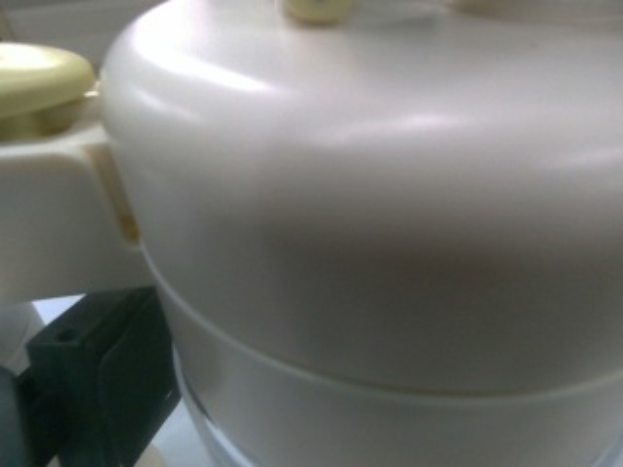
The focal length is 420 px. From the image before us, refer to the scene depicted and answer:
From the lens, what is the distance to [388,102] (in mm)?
27

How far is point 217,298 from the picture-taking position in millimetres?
32

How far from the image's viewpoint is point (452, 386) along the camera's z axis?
2.9cm

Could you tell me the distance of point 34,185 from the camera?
46 mm

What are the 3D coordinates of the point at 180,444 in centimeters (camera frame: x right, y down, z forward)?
(-3.6, 5.9, 12.0)

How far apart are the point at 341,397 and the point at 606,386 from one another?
0.02 m

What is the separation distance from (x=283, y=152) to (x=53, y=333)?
4.3 cm

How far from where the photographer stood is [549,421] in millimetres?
33

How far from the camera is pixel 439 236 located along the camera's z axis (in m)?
0.02

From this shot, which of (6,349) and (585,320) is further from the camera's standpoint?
(6,349)

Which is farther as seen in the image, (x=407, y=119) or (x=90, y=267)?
(x=90, y=267)

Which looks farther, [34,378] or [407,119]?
[34,378]

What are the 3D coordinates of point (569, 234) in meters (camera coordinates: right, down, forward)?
(0.015, 0.000, 0.023)

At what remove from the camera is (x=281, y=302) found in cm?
2.9

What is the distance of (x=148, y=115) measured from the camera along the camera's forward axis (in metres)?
0.03
